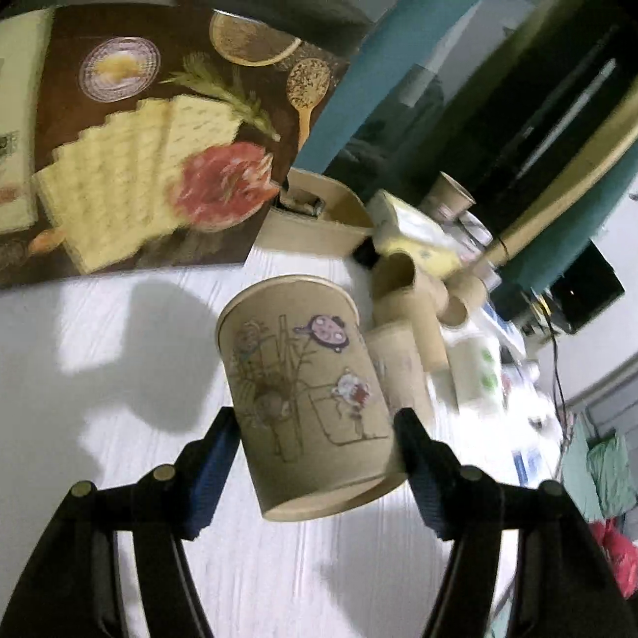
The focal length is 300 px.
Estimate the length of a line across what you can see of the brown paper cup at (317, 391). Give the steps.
Real span ~ 5.4 cm
Opposite edges: (236, 414), (375, 375)
Span in pixels = sqrt((375 - 236)**2 + (414 - 375)**2) = 144 px
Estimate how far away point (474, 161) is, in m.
0.81
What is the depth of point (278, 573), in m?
0.15
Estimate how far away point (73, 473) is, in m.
0.13
